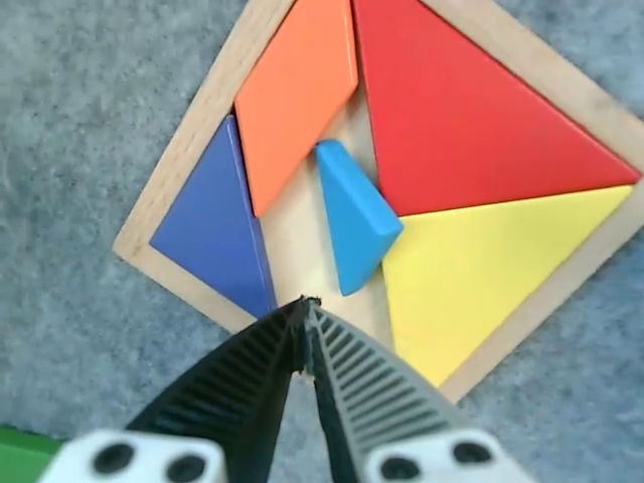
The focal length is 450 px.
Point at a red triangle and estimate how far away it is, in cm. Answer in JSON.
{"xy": [463, 112], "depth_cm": 12.0}
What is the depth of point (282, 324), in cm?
11.6
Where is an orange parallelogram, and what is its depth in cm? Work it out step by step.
Location: (297, 96)
Edges: (249, 73), (329, 124)
Size in pixels = √((329 - 249)² + (124 - 73)²) = 95 px
Actual size ≈ 2.5 cm
Distance from the camera = focal length · actual size / size in pixels = 450 · 2.5 / 95 = 11.8 cm
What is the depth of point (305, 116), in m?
0.125
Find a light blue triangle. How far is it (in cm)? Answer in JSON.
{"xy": [352, 216], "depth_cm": 12.5}
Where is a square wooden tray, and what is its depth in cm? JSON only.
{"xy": [204, 120], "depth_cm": 13.0}
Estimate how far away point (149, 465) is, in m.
0.071
